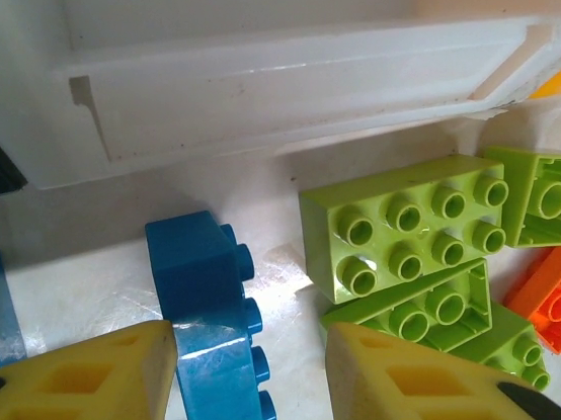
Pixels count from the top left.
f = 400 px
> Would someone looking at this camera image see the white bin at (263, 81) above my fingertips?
Yes.
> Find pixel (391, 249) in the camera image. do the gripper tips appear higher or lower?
In the camera image, the gripper tips appear lower than pixel (391, 249).
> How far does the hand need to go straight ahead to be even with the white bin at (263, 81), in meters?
0.007 m in the pointing direction.
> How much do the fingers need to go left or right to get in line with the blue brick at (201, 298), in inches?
Should be 0.4 in left.
